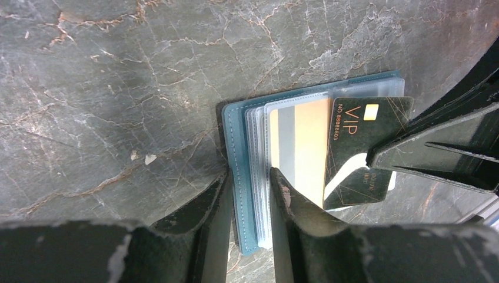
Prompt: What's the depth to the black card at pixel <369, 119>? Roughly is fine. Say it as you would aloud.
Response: seventeen centimetres

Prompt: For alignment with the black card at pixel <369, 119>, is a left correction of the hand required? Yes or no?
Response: no

